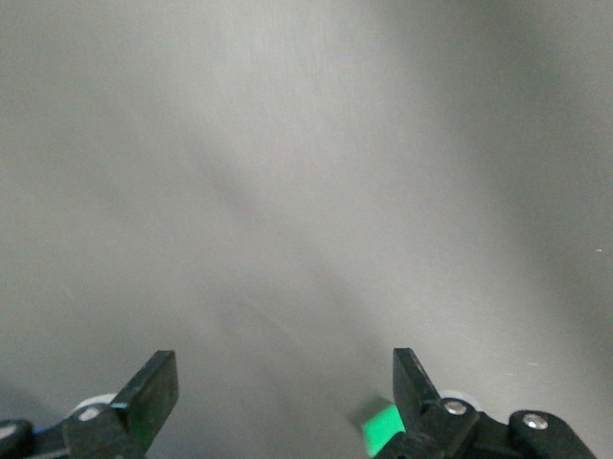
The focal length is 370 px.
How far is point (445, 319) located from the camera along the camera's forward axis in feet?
1.05

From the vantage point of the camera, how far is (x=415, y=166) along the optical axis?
1.006 ft

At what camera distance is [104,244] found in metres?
0.31

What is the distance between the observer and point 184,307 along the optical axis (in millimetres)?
317

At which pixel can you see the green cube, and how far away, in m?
(378,431), 0.324 m

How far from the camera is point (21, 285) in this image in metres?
0.31

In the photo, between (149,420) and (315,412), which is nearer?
(149,420)

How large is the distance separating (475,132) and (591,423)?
0.927 feet

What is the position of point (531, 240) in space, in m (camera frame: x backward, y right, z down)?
(-0.314, 0.189, 0.006)

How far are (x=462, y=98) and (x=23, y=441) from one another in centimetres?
32.9

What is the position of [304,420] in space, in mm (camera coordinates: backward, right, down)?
(-330, -5, 167)

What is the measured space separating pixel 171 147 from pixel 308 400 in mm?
247

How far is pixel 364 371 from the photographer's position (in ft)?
1.07

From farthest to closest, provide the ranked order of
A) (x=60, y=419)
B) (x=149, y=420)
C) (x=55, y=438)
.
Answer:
1. (x=60, y=419)
2. (x=149, y=420)
3. (x=55, y=438)

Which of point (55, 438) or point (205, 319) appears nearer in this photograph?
point (55, 438)

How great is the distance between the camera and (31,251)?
1.006 feet

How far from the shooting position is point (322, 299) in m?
0.32

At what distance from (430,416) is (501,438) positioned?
1.9 centimetres
